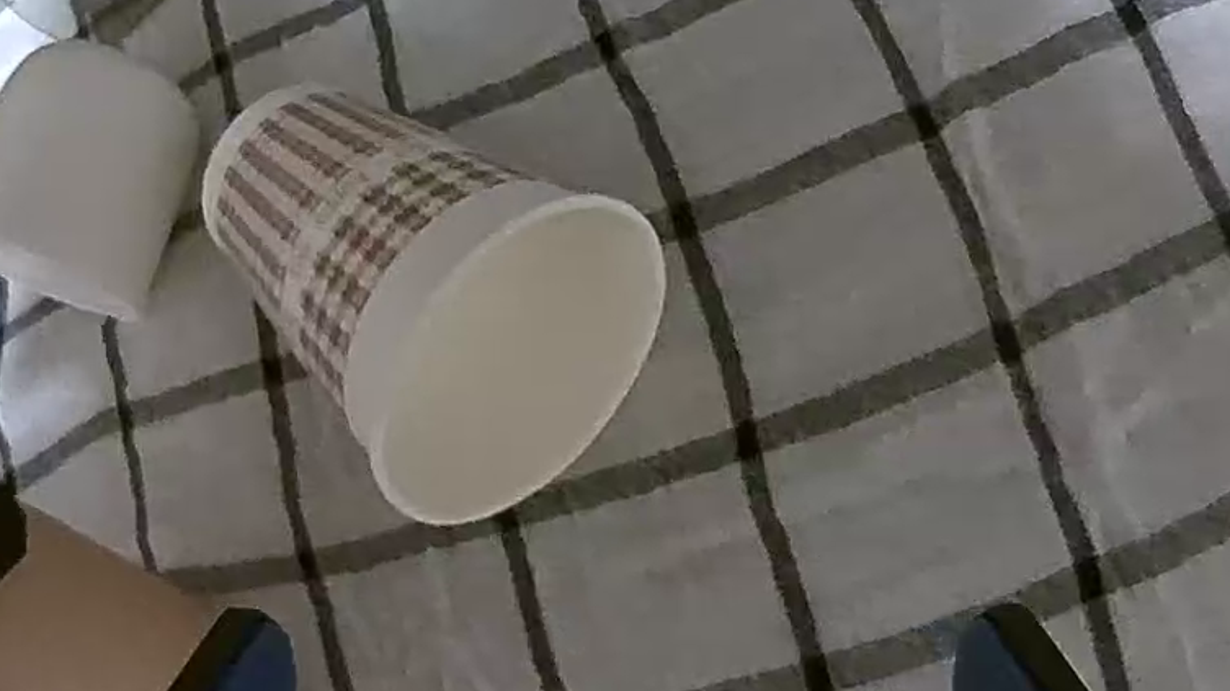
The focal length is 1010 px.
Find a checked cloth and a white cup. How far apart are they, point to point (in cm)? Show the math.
Checked cloth: pixel (1165, 249), depth ≈ 19.0 cm
White cup: pixel (476, 314), depth ≈ 17.4 cm
Gap across the image ≈ 14.1 cm
Depth gap = 19.0 - 17.4 = 1.6 cm
Total distance = √(gap across the image² + depth gap²) = √(14.1² + 1.6²) = 14.2 cm
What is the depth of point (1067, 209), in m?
0.198
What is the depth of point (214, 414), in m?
0.261
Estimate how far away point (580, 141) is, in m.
0.240
